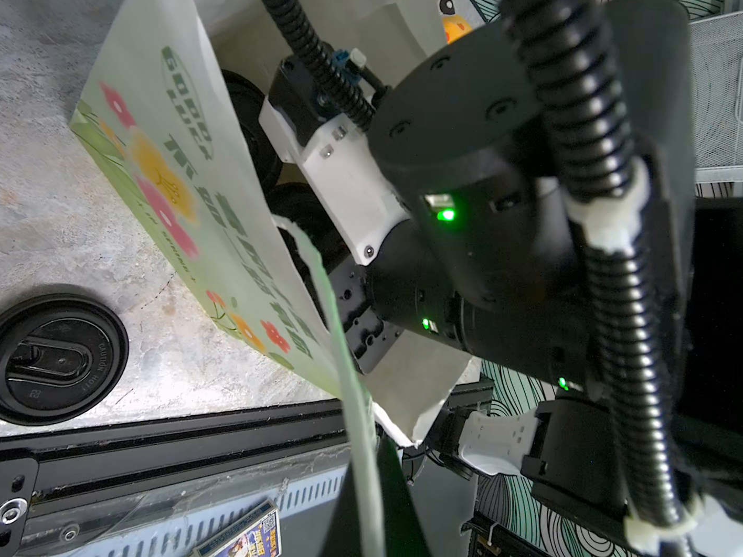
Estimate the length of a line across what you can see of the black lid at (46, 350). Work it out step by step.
Real size ≈ 8.7 cm
Edges: (34, 298), (64, 420)
Size in pixels = √((64 - 34)² + (420 - 298)²) = 126 px
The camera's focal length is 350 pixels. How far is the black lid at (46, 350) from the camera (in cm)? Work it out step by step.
Distance from the camera = focal length × real size / size in pixels = 350 × 8.7 / 126 = 24.2 cm
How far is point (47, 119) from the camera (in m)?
0.266
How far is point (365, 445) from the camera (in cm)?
8.6
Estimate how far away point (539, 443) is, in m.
0.317
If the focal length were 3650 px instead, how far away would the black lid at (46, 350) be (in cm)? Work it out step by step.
Distance from the camera = focal length × real size / size in pixels = 3650 × 8.7 / 126 = 252.0 cm
